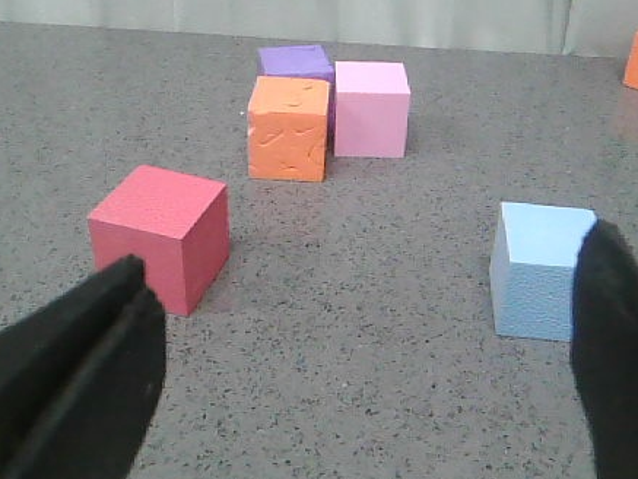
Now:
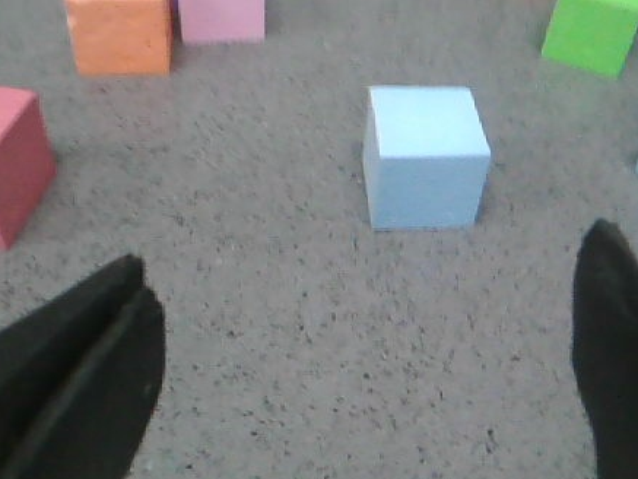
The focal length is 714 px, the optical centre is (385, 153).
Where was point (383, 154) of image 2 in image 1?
[512, 259]
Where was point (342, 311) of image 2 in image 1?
[467, 405]
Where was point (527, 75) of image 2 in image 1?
out of view
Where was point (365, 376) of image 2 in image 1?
[488, 466]
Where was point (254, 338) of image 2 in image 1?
[389, 418]
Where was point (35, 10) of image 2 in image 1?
[216, 121]
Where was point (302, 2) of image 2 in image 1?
[438, 127]
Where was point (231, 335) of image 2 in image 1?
[369, 412]
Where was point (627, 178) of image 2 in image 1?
out of view
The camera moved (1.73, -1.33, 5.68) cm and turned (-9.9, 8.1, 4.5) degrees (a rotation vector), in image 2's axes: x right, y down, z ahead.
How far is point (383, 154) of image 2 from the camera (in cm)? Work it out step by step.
In image 1: (512, 259)
Lens distortion: small
Without the rotation = (512, 259) rotated by (9.9, -8.1, -4.5) degrees = (412, 128)
Shift in x = 412 − 383 = 29 px
Pixels from centre = 412 − 385 = 27 px
Depth = (focal length × move right − pixels from centre × move ahead) / shift = (714 × 1.73 − 27 × 5.68) / 29 = (1235.22 − 153.36) / 29 = 1081.86 / 29 = 37.3 cm
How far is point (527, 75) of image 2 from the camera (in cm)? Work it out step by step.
In image 1: out of view, so can't triangulate
Depth ≈ 53.3 cm
